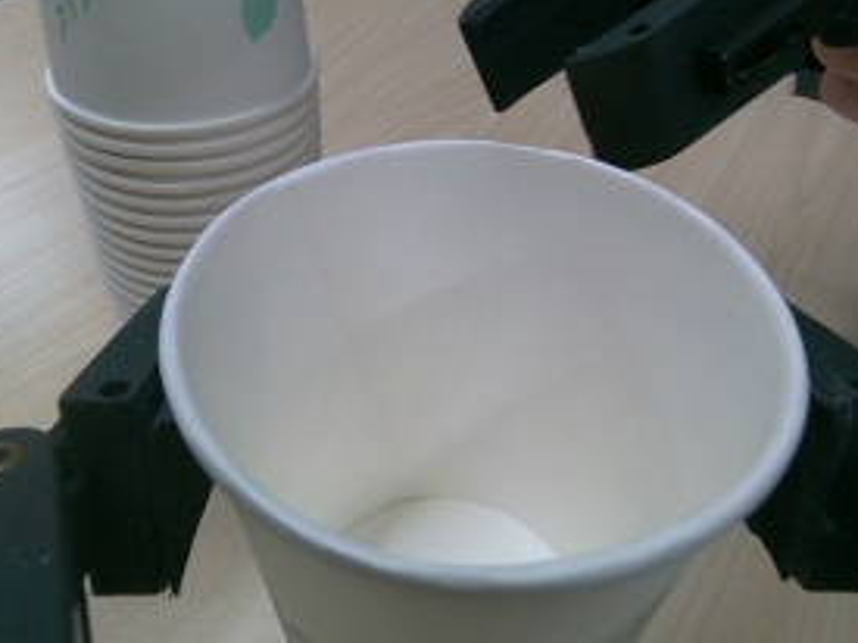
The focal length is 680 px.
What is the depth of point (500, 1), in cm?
14.2
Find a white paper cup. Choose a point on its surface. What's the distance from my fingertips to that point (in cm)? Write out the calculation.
Where the fingertips would meet: pixel (448, 313), depth ≈ 11.4 cm
White paper cup: pixel (485, 369), depth ≈ 10.7 cm
Forward = object depth − fingertip depth = 10.7 − 11.4 = -0.7 cm
Right of the fingertips ≈ 0.5 cm
Down from the fingertips ≈ 0.8 cm
Distance = √(forward² + right² + down²) = √((-0.7)² + 0.5² + 0.8²) = 1.2 cm
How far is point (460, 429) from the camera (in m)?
0.116
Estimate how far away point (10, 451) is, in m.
0.065
